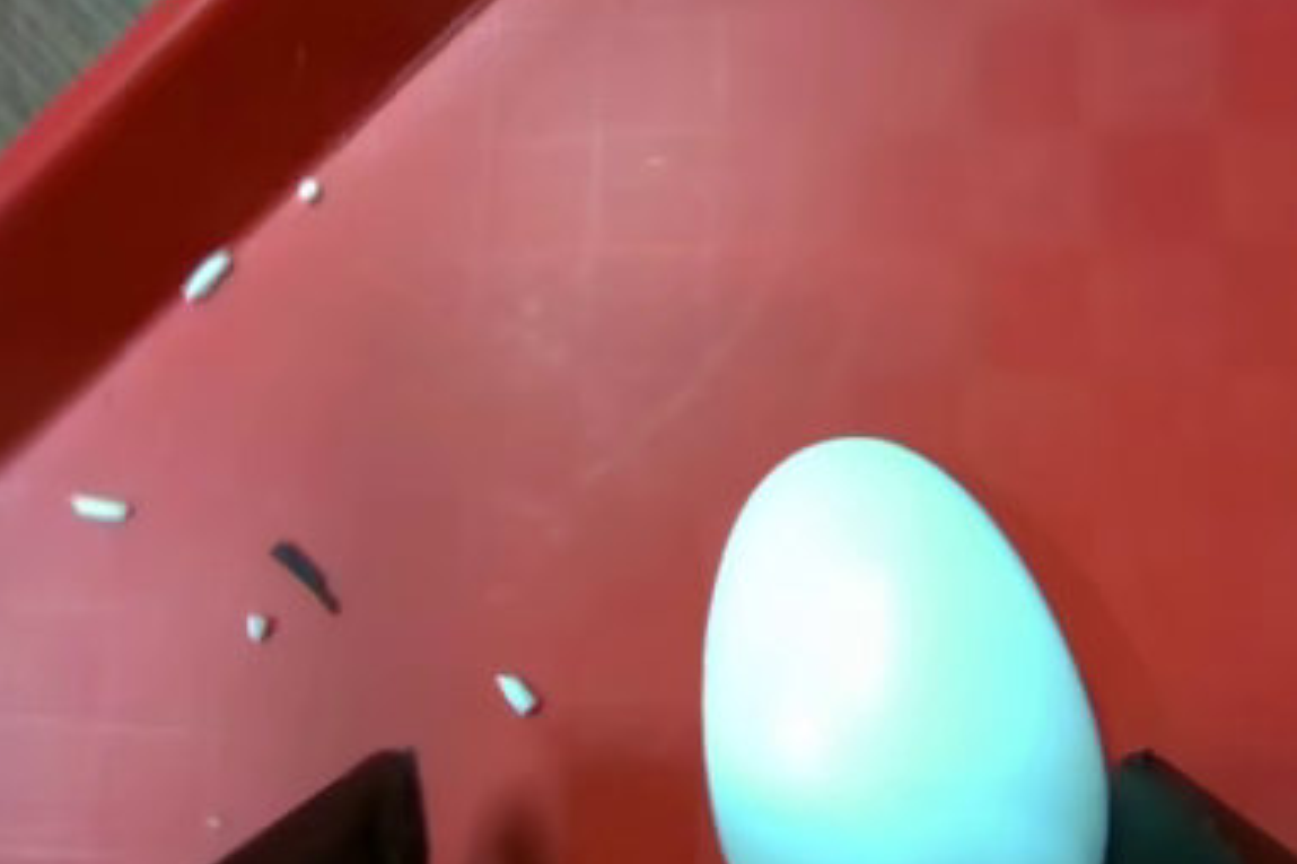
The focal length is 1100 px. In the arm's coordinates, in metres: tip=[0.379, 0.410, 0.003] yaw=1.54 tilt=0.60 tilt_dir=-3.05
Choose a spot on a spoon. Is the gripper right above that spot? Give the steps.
Spoon: pixel (905, 713)
Going straight down, the gripper lands at: (763, 806)
Offset right in the image ≈ 0.012 m
Offset up in the image ≈ 0.008 m
Image right, in the arm's axes = (cos(yaw), sin(yaw)) = (cos(1.54), sin(1.54)) = (0.031, 1.000)
Image up, in the arm's axes = (-sin(yaw), cos(yaw)) = (-1.000, 0.031)
Move = offset right × image right + offset up × image up = 0.012 × (0.031, 1.000) + 0.008 × (-1.000, 0.031) = (-0.008, 0.012) m
New position = tip + move = (0.379, 0.410) + (-0.008, 0.012) = (0.371, 0.422) m
Length of the move = √((-0.008)² + 0.012²) = 0.014 m
Lined up (within 0.02 m)? 0.014 < 0.02, so yes
